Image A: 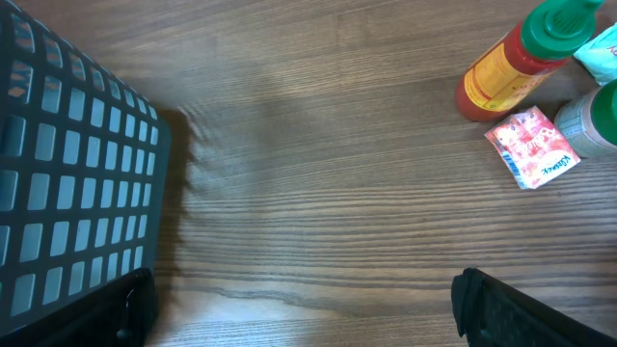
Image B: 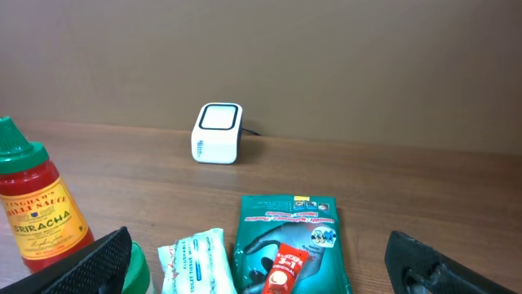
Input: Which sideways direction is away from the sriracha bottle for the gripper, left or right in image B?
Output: right
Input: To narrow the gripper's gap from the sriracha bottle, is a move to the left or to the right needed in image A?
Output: right
